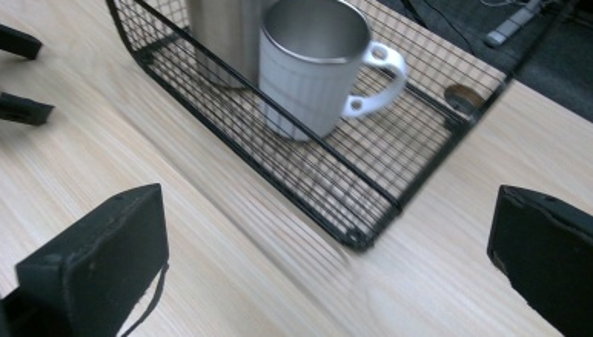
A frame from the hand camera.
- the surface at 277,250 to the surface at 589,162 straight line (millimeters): 354
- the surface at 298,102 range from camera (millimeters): 270
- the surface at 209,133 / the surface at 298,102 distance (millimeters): 108
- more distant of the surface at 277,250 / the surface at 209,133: surface at 209,133
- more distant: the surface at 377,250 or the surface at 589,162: surface at 589,162
